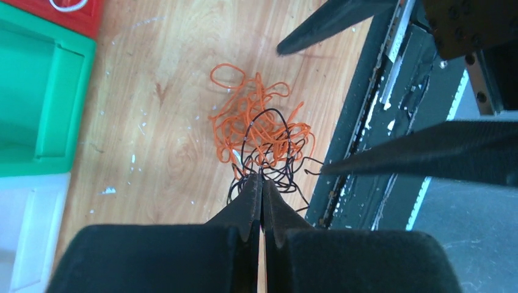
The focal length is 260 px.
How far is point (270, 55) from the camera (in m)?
0.293
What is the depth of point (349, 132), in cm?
33.7
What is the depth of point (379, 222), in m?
0.360
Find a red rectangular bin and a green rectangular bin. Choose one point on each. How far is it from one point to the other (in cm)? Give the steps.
Red rectangular bin: at (81, 21), depth ≈ 21.1 cm
Green rectangular bin: at (58, 86), depth ≈ 21.3 cm
Offset across the image ≈ 5.7 cm
Depth offset = 21.3 - 21.1 = 0.2 cm
Total distance = sqrt(offset across the image^2 + depth offset^2) = sqrt(5.7^2 + 0.2^2) = 5.7 cm
